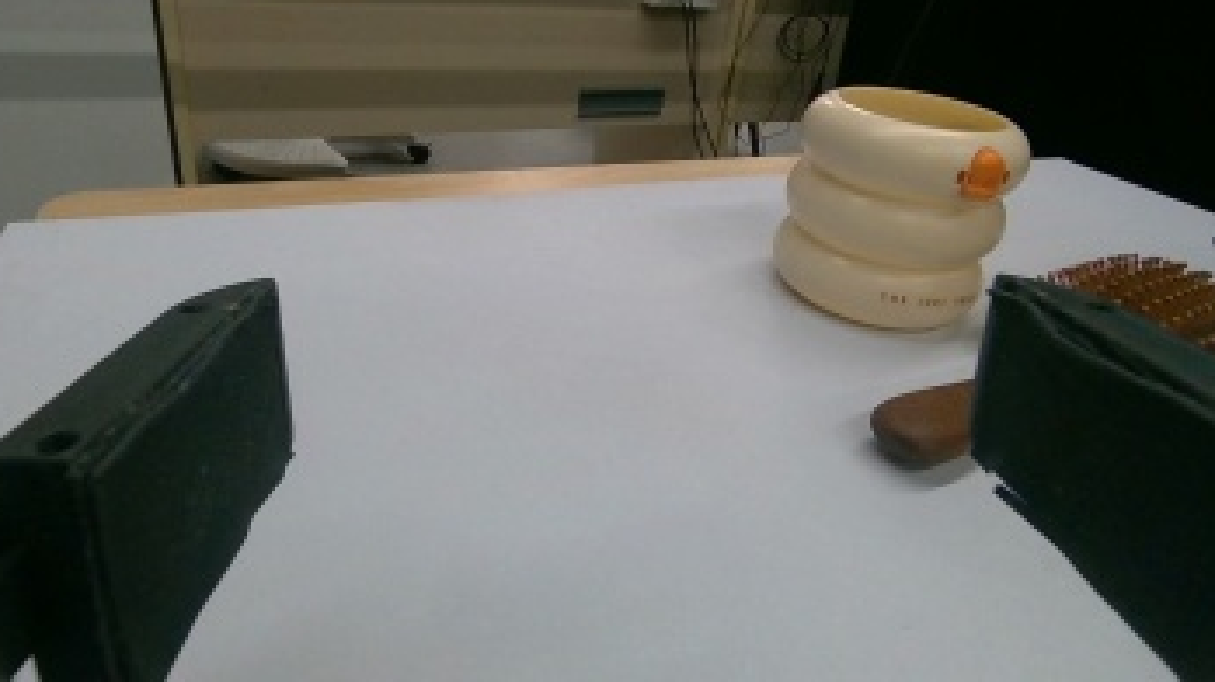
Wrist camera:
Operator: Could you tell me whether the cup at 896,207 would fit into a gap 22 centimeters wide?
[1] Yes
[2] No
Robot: [1] Yes
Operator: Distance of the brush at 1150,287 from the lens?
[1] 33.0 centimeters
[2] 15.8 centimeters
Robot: [1] 33.0 centimeters
